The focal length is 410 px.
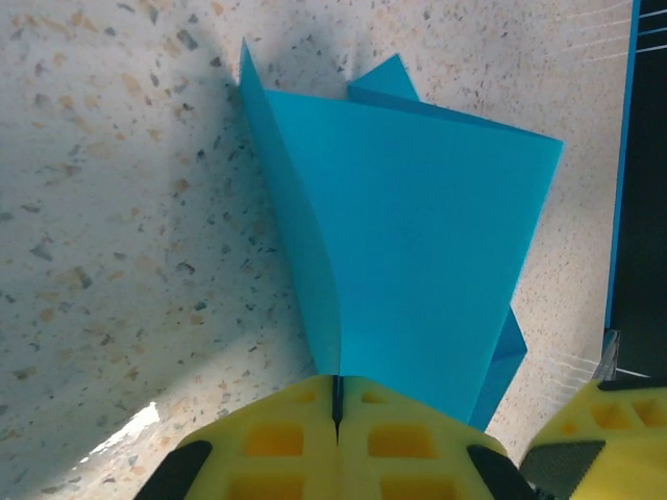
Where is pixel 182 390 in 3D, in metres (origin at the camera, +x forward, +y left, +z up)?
(0.100, 0.037, -0.035)

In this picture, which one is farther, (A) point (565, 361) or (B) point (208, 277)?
(A) point (565, 361)

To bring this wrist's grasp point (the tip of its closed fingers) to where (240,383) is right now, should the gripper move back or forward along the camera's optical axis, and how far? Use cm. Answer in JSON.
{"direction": "forward", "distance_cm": 1.9}

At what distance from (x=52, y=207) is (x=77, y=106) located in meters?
0.02

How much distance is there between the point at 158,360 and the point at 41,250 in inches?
1.39

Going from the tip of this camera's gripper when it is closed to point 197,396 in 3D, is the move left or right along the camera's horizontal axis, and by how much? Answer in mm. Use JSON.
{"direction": "left", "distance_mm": 36}

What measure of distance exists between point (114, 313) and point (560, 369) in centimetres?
39.3

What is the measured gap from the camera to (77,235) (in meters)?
0.08

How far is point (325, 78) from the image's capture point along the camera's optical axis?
122mm

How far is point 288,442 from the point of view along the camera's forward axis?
70 mm

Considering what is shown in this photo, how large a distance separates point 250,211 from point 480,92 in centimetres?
14.2

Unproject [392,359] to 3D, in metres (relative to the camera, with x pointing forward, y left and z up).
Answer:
(0.106, -0.015, -0.029)

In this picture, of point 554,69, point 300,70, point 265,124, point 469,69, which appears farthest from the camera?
point 554,69

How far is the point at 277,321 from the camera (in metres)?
0.12

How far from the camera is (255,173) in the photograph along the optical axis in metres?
0.11

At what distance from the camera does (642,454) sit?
12.2 centimetres

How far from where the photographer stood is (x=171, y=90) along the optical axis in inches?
3.52

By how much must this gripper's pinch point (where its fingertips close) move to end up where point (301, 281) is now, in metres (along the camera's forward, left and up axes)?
(0.022, 0.010, 0.025)

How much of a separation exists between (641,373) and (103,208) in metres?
0.70

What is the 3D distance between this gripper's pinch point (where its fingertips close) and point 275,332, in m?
0.03

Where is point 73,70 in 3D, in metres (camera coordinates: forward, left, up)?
(0.076, 0.049, 0.034)

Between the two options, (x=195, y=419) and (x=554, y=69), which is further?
(x=554, y=69)

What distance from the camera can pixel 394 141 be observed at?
0.314ft

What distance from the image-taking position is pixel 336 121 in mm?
93

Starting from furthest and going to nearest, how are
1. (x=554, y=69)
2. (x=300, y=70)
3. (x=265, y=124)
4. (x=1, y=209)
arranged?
1. (x=554, y=69)
2. (x=300, y=70)
3. (x=265, y=124)
4. (x=1, y=209)

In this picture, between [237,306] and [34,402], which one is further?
[237,306]

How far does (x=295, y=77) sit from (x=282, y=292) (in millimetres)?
61
